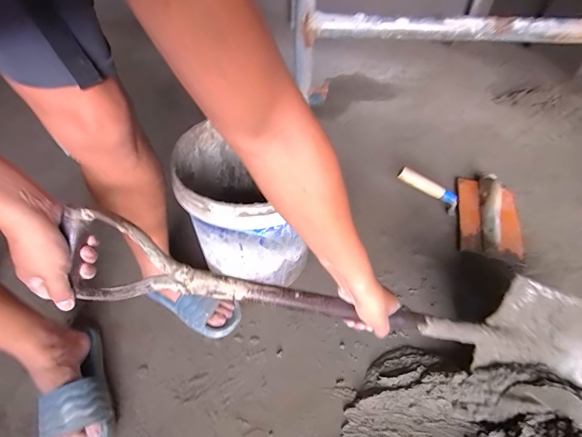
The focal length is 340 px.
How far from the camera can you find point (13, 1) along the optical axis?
1.121ft

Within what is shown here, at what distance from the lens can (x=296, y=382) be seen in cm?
65.2

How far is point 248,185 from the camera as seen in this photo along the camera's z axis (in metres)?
0.872

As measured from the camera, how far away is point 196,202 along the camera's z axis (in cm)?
57.8

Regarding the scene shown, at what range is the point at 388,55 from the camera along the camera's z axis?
168.9cm

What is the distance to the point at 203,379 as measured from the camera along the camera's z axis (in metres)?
0.653

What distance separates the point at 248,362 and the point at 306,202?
444 millimetres

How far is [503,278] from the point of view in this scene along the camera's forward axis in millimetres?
816

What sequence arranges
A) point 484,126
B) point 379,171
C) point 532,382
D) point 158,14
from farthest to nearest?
point 484,126 → point 379,171 → point 532,382 → point 158,14

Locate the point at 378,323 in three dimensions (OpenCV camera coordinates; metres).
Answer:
(0.131, 0.160, 0.501)

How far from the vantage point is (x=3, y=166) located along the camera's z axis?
0.369 metres

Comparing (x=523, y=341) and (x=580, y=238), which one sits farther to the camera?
(x=580, y=238)

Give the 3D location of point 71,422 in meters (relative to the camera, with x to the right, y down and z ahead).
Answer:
(-0.368, 0.343, 0.544)

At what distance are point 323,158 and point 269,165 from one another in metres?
0.059

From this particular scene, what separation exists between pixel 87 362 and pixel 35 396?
0.360 ft

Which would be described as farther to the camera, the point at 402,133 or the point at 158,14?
the point at 402,133

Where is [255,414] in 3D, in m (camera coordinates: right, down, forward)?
(-0.066, 0.368, 0.610)

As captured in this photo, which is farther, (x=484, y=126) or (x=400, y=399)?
(x=484, y=126)

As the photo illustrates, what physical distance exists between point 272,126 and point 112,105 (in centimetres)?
21.1

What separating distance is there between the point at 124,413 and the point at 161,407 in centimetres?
6.4

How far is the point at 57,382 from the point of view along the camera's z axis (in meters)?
0.562

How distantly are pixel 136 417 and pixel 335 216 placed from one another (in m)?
0.525

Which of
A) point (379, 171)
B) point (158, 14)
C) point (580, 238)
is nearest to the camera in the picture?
point (158, 14)
